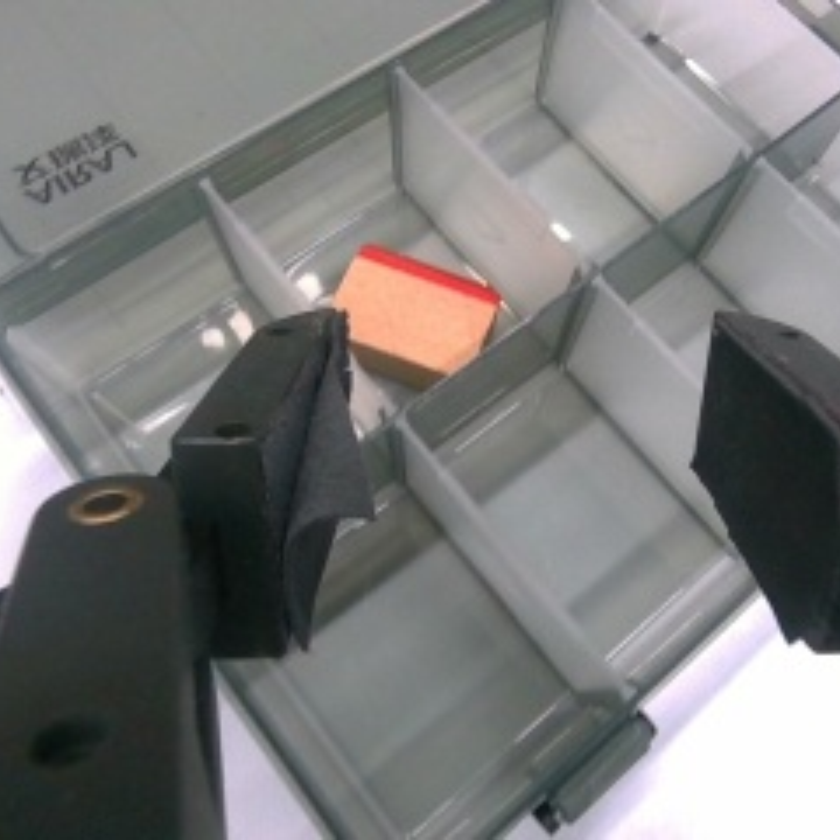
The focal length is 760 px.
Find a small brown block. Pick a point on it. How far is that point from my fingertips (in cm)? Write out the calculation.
Where the fingertips would meet: at (520, 387), depth ≈ 10.8 cm
Small brown block: at (421, 316), depth ≈ 17.1 cm
Forward = object depth − fingertip depth = 17.1 − 10.8 = 6.3 cm
Right of the fingertips ≈ -1.9 cm
Down from the fingertips ≈ -1.9 cm
Distance = √(forward² + right² + down²) = √(6.3² + (-1.9)² + (-1.9)²) = 6.8 cm
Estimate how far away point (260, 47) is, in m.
0.213
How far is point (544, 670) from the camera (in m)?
0.163
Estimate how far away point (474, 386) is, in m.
0.157
